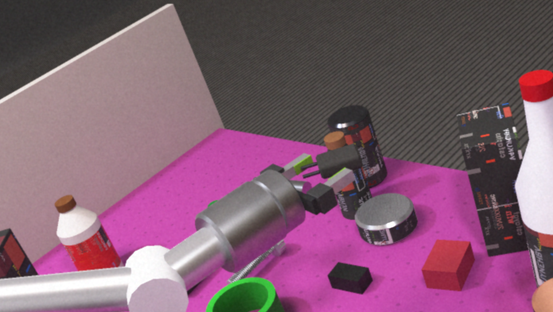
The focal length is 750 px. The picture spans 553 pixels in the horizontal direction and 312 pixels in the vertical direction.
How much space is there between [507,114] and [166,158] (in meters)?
0.78

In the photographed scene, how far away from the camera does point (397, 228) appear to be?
102.3cm

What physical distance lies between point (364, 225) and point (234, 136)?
1.761ft

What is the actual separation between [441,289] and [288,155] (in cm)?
50.7

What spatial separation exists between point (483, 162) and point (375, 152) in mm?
294

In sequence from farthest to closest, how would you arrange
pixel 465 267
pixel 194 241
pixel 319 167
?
pixel 465 267
pixel 319 167
pixel 194 241

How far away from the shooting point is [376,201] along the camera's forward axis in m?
1.08

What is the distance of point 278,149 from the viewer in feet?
4.60

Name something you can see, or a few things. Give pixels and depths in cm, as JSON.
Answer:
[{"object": "plug", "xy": [335, 161], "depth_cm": 78.8}, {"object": "can", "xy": [363, 137], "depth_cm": 113.6}, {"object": "block", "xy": [350, 278], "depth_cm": 96.8}]

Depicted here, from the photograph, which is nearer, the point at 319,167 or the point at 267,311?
the point at 319,167

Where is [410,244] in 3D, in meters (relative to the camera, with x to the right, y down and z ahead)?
(0.185, 0.121, 1.024)

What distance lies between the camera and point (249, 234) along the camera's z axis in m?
0.72

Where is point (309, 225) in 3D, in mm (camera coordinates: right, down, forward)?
(50, 106, 1148)

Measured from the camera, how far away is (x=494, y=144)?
0.86 m

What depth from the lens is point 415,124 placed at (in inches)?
106.01

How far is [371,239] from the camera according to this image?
1.04 meters

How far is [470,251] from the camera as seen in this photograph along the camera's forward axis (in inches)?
37.01

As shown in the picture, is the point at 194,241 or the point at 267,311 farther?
the point at 267,311
